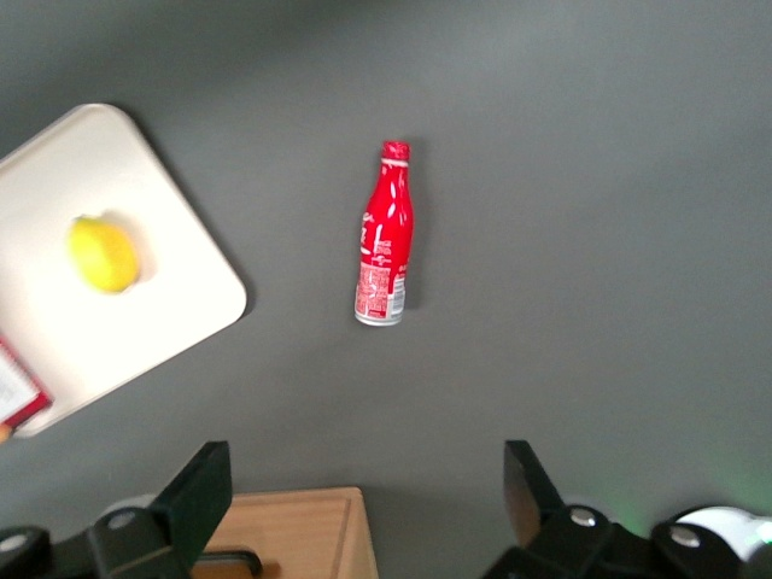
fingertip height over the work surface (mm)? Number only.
363
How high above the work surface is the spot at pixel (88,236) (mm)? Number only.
39
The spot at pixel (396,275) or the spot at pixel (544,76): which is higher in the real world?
spot at pixel (396,275)
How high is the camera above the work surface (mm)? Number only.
493
